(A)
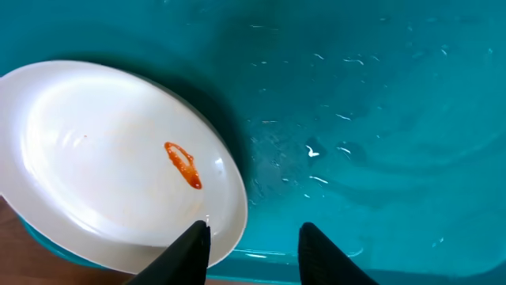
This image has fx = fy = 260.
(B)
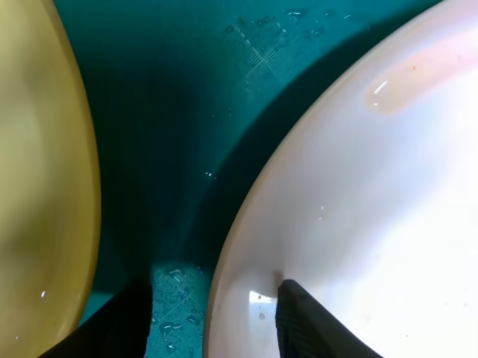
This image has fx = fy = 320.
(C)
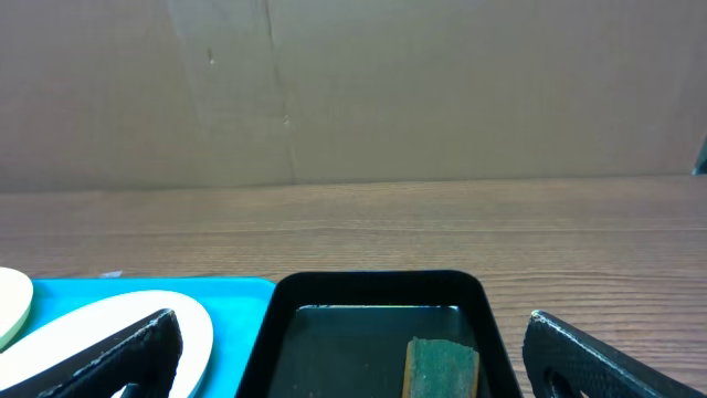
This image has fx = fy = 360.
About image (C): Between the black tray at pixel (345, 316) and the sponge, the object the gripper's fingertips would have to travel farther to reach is the black tray.
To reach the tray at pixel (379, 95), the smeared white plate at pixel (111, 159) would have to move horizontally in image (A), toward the right.
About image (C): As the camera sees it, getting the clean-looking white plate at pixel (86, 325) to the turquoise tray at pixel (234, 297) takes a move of 129 mm right, 15 mm up and 42 mm forward.
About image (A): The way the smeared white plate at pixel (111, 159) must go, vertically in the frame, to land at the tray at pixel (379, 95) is up.
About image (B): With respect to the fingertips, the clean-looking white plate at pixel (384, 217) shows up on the right side of the frame.
